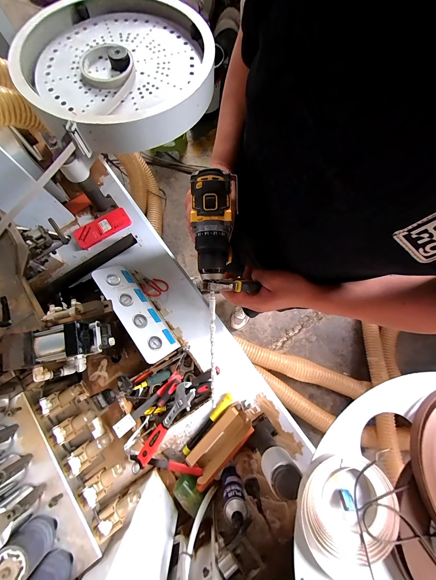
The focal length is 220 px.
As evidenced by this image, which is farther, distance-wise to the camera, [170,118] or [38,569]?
[170,118]

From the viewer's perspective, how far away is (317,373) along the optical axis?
52.88 inches

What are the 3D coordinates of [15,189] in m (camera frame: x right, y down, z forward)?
(-0.716, -0.353, 0.751)

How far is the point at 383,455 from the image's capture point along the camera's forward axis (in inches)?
47.50

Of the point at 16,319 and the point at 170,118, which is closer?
the point at 16,319

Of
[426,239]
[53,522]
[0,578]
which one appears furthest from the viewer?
[53,522]

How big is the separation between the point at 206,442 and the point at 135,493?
0.275 meters

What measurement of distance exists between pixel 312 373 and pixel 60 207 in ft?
5.074

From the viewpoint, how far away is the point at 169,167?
1.740m

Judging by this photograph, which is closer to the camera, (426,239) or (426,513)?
(426,239)

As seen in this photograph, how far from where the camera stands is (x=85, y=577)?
0.444 metres

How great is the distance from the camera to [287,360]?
1334 millimetres

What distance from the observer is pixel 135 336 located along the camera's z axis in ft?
2.271

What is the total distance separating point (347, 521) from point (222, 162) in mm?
753

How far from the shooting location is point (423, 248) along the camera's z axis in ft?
0.687

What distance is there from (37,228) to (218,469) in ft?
3.348

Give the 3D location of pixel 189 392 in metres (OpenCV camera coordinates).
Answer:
(-0.098, 0.343, 0.737)

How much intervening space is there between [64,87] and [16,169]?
0.350 m

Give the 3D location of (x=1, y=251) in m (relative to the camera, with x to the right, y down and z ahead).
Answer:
(-0.589, -0.104, 0.580)

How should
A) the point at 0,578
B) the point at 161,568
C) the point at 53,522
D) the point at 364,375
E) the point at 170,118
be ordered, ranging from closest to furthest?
the point at 0,578 → the point at 53,522 → the point at 161,568 → the point at 170,118 → the point at 364,375

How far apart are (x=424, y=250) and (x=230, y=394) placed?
75.3cm

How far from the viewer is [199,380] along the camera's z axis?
74.7cm

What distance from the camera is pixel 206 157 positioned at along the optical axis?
1755 mm
